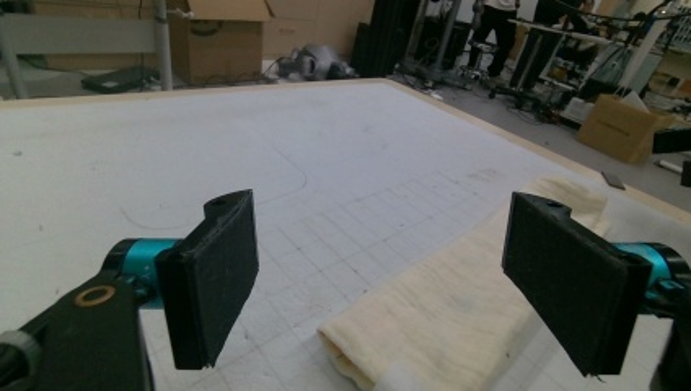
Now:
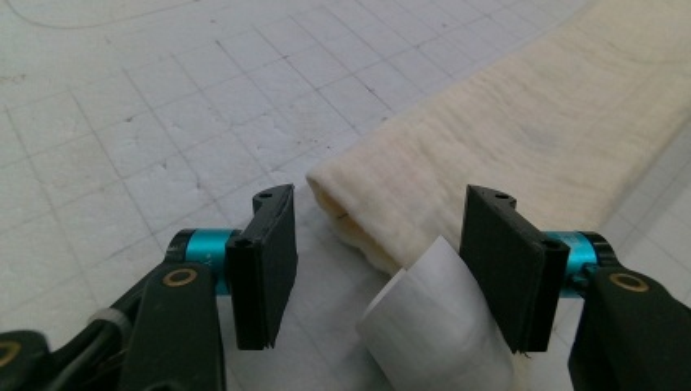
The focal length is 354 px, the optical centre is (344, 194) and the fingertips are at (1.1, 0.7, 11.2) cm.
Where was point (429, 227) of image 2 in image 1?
[393, 357]
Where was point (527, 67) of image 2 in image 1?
[452, 257]
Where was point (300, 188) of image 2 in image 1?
[313, 338]
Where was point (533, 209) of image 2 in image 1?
[460, 348]
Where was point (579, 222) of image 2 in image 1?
[486, 355]
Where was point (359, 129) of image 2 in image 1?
[348, 298]
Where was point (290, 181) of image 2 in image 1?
[306, 334]
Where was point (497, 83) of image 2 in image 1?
[434, 268]
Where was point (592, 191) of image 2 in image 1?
[493, 335]
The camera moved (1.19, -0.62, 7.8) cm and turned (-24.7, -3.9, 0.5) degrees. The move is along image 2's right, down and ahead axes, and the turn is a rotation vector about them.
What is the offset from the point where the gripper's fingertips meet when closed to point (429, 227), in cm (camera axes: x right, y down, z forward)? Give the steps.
In image 1: (393, 357)
Lens distortion: small, but the shift is too small to rely on once the turn is undone
Estimated depth ≈ 10.3 cm
Right of the camera = (x - centre x) * depth / focal length = (429 - 344) * 10.3 / 354 = 2.5 cm
Down from the camera = (y - centre y) * depth / focal length = (227 - 194) * 10.3 / 354 = 1.0 cm
Offset = (right, down, depth) - fingertips = (2.5, 1.0, 10.3) - (1.1, 0.7, 11.2) = (1.4, 0.3, -0.9) cm
Would the fingertips close on that exact spot? yes
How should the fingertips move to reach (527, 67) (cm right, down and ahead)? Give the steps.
In image 1: (452, 257)
Lens distortion: small
With the camera's turn undone = (452, 257) rotated by (24.7, 3.9, -0.5) degrees = (481, 100)
Shift in x = 481 - 527 = -46 px
Pixels from centre = 481 - 344 = 137 px
Depth = (focal length * move right - pixels from centre * move ahead) / shift = (354 * 1.19 - 137 * 7.8) / (-46) = (421.26 - 1068.6) / (-46) = -647.34 / (-46) = 14.1 cm
Right of the camera = (x - centre x) * depth / focal length = (527 - 344) * 14.1 / 354 = 7.3 cm
Down from the camera = (y - centre y) * depth / focal length = (67 - 194) * 14.1 / 354 = -5.1 cm
Offset = (right, down, depth) - fingertips = (7.3, -5.1, 14.1) - (1.1, 0.7, 11.2) = (6.2, -5.8, 2.9) cm
Would the fingertips close on that exact spot? no
